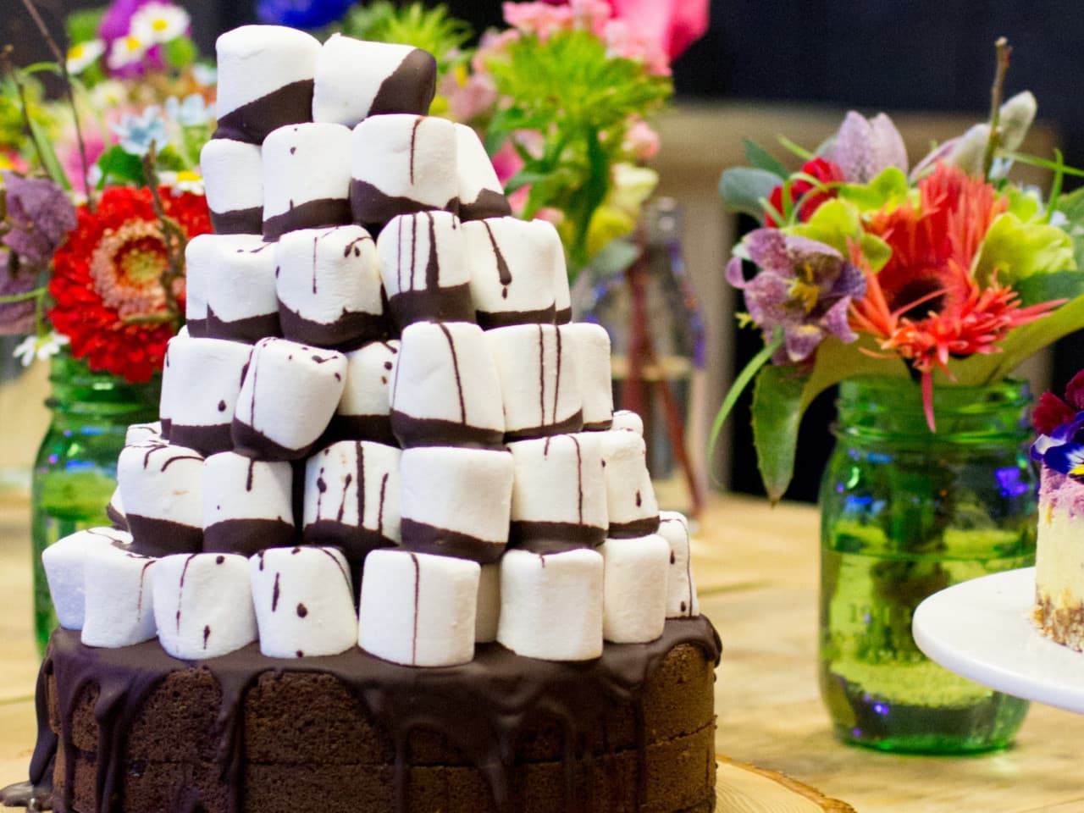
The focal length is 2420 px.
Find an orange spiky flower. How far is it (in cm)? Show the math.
Position in the image: (937, 279)
Opposite edges: (931, 430), (947, 163)
Size in the image = √((947 - 931)² + (430 - 163)²) = 267 px
True size ≈ 9.1 cm
Depth = focal length × true size / size in the image = 2420 × 9.1 / 267 = 82.5 cm
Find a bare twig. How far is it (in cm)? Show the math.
Position in the image: (169, 240)
Opposite edges: (152, 141), (178, 328)
Size in the image = √((178 - 152)² + (328 - 141)²) = 189 px
True size ≈ 6.7 cm
Depth = focal length × true size / size in the image = 2420 × 6.7 / 189 = 85.8 cm
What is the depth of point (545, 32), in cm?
106.5
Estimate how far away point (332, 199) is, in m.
0.721
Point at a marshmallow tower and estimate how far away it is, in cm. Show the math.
Position in the image: (374, 406)
Opposite edges: (293, 31), (434, 666)
Size in the image = √((434 - 293)² + (666 - 31)²) = 650 px
True size ≈ 19.0 cm
Depth = focal length × true size / size in the image = 2420 × 19.0 / 650 = 70.7 cm
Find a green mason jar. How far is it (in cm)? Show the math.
Position in the image: (917, 554)
Opposite edges: (894, 749), (937, 388)
Size in the image = √((937 - 894)² + (749 - 388)²) = 364 px
True size ≈ 12.6 cm
Depth = focal length × true size / size in the image = 2420 × 12.6 / 364 = 83.8 cm
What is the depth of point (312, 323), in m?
0.704
